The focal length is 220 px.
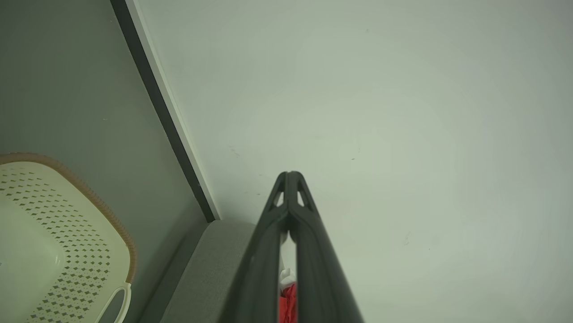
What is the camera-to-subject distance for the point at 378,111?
60.8 cm

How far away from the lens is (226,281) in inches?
23.18

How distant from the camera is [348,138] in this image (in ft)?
2.17

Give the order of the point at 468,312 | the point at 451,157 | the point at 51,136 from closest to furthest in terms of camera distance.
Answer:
the point at 51,136 < the point at 451,157 < the point at 468,312

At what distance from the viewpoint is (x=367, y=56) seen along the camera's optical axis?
53.2 centimetres

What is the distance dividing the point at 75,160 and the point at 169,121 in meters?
0.27

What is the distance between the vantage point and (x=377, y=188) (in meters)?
0.76

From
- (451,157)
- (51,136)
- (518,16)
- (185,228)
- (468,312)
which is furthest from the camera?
(468,312)

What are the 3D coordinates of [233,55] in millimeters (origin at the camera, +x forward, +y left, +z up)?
(542, 141, 295)

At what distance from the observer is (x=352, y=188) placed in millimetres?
769

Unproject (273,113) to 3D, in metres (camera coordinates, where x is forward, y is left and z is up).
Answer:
(0.627, 0.043, 0.168)

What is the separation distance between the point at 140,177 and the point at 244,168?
11.97 inches

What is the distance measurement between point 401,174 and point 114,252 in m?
0.79

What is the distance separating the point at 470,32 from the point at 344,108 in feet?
1.09

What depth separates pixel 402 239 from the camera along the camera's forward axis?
88.6 cm

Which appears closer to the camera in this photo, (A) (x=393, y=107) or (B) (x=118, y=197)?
(B) (x=118, y=197)

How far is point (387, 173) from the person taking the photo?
0.72m

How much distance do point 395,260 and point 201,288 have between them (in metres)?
0.83

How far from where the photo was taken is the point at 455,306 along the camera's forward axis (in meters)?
1.15

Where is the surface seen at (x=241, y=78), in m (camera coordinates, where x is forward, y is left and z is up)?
(0.572, 0.127, 0.249)

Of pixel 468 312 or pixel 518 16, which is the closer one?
pixel 518 16

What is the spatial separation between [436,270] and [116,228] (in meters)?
1.22
